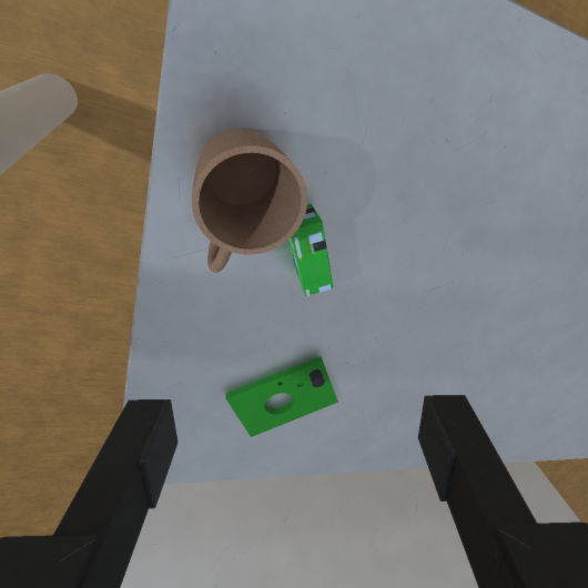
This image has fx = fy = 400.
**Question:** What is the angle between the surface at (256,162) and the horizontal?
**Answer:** 0°.

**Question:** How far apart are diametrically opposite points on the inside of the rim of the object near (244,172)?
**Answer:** 7.2cm.

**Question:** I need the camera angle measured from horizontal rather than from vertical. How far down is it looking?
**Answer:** 53°.

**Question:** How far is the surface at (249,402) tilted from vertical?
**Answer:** 90°.

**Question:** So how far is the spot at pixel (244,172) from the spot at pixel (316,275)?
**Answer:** 11.3cm.

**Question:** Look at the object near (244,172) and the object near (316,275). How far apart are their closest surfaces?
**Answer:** 1.6cm.

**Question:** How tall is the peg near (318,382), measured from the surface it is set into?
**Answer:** 1.4cm.

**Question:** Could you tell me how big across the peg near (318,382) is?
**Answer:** 1.6cm.

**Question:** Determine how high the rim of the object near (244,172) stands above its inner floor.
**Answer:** 7.3cm.

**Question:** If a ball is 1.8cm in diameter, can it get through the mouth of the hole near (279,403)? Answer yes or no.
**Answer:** Yes.

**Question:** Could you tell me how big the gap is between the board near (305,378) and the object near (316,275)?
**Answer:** 12.7cm.

